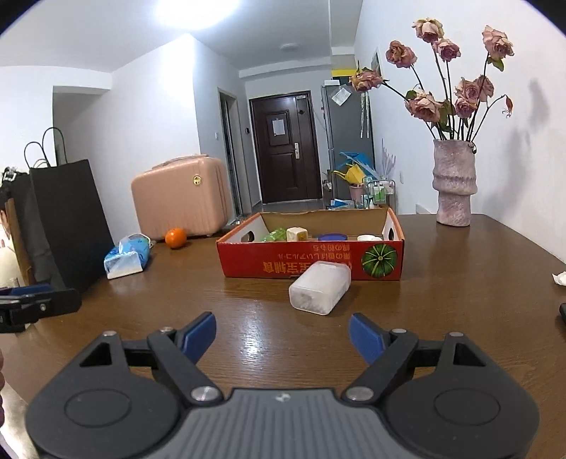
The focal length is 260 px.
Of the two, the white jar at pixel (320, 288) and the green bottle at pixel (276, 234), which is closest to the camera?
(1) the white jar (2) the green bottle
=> 1
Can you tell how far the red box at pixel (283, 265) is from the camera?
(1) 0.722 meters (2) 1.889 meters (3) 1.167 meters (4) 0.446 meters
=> 4
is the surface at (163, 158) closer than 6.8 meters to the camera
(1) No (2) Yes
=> 2
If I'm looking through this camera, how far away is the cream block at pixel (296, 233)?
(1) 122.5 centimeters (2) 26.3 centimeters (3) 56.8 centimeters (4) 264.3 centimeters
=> 3
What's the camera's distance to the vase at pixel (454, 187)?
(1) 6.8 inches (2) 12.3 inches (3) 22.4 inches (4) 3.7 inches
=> 3
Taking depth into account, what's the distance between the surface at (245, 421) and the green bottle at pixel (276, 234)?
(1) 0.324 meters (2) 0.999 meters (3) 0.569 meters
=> 3
